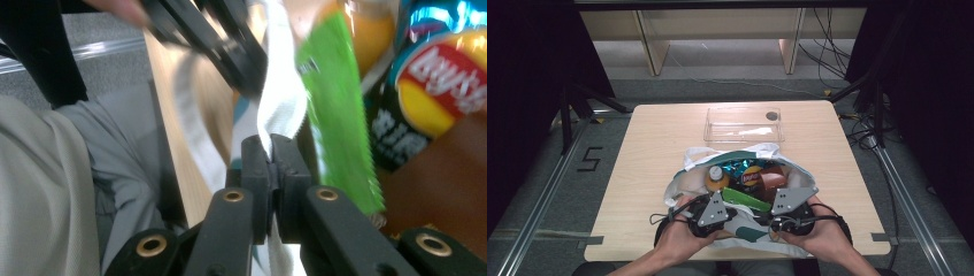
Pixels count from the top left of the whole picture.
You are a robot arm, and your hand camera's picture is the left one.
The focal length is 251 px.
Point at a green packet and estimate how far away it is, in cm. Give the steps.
Pixel: (337, 115)
Edges: (309, 121), (364, 111)
Apparent size = √((364 - 309)² + (121 - 111)²) = 56 px
True size ≈ 2.8 cm
Depth = focal length · true size / apparent size = 251 · 2.8 / 56 = 12.5 cm
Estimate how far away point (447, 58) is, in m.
0.124
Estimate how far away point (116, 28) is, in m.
1.344
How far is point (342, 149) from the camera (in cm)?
12.9
